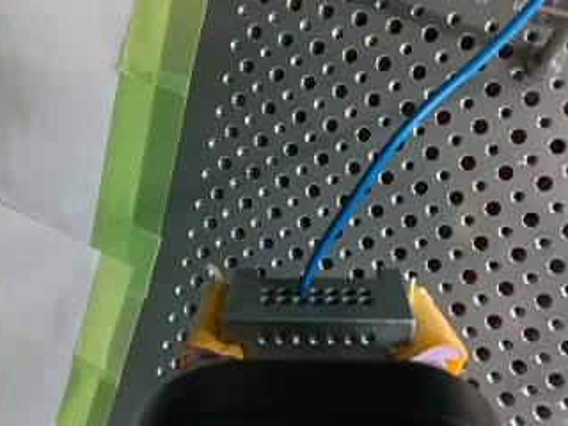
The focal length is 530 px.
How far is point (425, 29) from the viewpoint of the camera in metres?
0.290

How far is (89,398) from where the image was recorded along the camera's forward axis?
0.394 metres

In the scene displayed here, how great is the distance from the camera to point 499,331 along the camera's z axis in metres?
0.293

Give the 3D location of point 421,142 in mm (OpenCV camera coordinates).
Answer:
(77, -39, 297)

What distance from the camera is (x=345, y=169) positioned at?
1.025 feet

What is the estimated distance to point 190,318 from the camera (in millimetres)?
358

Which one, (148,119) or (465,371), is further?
(148,119)

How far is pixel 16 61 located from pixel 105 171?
101mm

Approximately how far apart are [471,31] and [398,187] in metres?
0.091

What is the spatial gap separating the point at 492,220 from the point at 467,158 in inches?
1.45

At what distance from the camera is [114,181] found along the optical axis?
366 mm

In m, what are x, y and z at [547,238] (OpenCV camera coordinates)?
(0.141, 0.014, 0.280)

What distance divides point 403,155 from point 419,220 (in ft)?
0.126

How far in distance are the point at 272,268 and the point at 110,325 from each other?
130mm

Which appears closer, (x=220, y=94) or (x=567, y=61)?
(x=567, y=61)

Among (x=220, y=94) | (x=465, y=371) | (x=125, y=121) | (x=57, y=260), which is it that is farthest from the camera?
(x=57, y=260)

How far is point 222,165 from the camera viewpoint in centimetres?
34.2

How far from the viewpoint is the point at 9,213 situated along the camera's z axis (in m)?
0.402

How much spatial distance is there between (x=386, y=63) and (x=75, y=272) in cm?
25.6

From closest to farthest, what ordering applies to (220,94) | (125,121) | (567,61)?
(567,61)
(220,94)
(125,121)

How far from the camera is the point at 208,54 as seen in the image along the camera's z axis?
334mm

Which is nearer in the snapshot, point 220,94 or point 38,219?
point 220,94

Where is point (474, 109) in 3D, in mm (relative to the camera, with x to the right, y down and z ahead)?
(103, -56, 286)
